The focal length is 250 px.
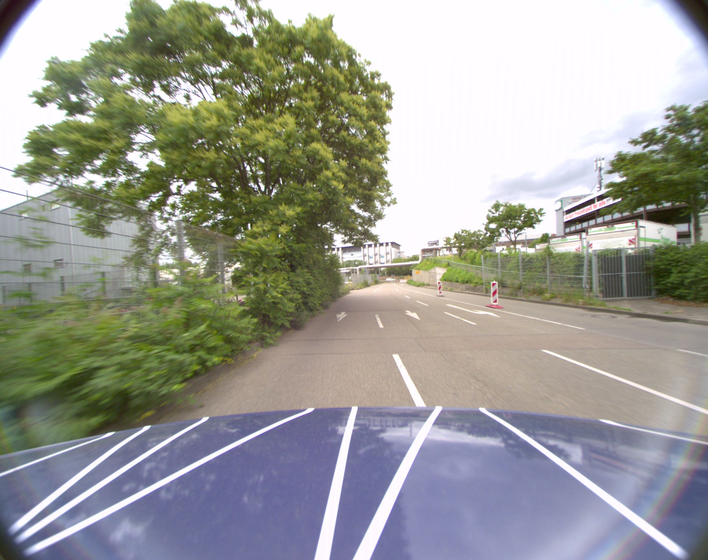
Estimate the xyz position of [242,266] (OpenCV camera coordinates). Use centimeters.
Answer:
(-287, -42, 630)

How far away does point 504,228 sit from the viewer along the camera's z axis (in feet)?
88.8

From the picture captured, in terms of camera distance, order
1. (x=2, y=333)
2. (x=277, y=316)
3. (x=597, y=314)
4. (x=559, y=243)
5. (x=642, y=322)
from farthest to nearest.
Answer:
1. (x=559, y=243)
2. (x=597, y=314)
3. (x=642, y=322)
4. (x=277, y=316)
5. (x=2, y=333)

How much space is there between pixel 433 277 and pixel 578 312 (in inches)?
1319

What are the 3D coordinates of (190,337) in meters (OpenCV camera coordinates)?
(-2.56, 0.85, 3.85)

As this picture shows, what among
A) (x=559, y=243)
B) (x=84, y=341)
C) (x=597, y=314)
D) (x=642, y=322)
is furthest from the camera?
(x=559, y=243)

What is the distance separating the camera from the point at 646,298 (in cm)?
1079

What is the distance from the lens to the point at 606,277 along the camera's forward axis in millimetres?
10846

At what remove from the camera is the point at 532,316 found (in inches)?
371

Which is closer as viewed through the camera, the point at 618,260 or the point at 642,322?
the point at 642,322

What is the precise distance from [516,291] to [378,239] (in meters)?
10.2

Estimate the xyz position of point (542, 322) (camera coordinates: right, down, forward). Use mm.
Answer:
(6159, 1304, 8187)

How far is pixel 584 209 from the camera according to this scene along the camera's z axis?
59.1 meters

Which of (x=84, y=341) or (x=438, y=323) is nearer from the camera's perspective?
(x=84, y=341)

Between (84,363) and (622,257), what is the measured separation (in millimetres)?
16441

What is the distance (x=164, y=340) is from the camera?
11.8ft

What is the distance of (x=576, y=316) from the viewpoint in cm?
913

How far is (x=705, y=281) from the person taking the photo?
8940mm

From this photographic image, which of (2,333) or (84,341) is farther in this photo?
(84,341)

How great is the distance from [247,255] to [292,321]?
270 cm

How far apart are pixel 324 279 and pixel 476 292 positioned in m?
14.4

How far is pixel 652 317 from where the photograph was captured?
831 cm

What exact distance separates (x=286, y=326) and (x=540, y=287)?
565 inches
